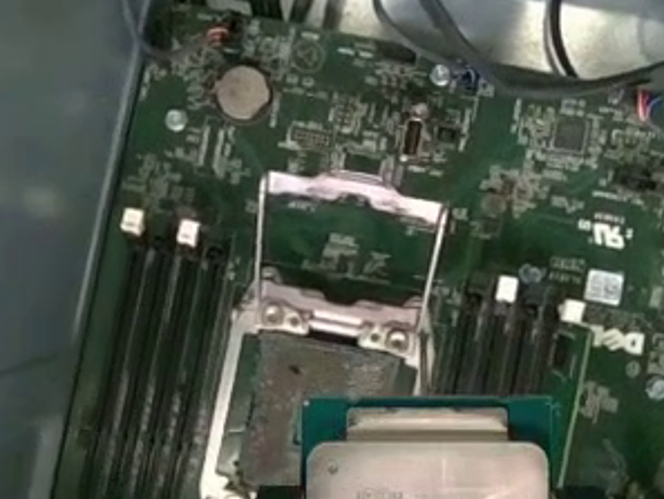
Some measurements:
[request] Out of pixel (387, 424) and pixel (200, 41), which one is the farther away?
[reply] pixel (200, 41)
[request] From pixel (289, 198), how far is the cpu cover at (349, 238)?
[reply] 2.7 cm
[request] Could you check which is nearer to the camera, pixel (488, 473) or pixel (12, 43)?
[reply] pixel (488, 473)
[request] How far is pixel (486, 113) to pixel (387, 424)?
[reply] 18.8 cm
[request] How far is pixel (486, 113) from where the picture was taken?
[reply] 32.7 cm
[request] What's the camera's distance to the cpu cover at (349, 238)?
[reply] 33.1 cm
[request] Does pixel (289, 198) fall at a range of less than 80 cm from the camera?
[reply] yep
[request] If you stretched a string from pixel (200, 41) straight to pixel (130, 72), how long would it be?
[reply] 2.9 cm
